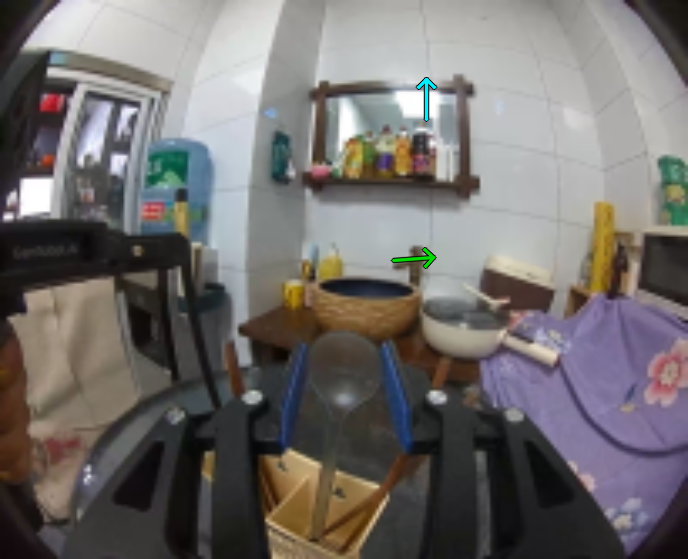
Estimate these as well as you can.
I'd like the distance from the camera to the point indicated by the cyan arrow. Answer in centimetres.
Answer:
93.9 centimetres
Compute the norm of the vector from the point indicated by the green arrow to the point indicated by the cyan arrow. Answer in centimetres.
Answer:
85.3 centimetres
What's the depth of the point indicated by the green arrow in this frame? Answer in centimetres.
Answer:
107.2 centimetres
